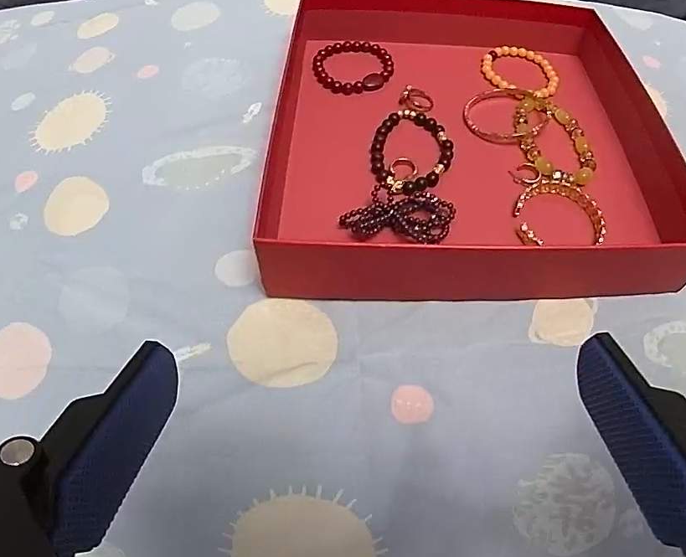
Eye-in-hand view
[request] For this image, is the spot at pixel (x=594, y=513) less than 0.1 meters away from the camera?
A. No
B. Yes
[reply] A
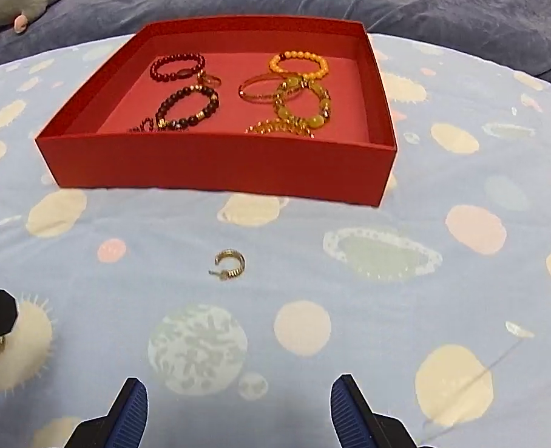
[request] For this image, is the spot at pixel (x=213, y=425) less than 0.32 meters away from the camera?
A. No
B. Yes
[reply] B
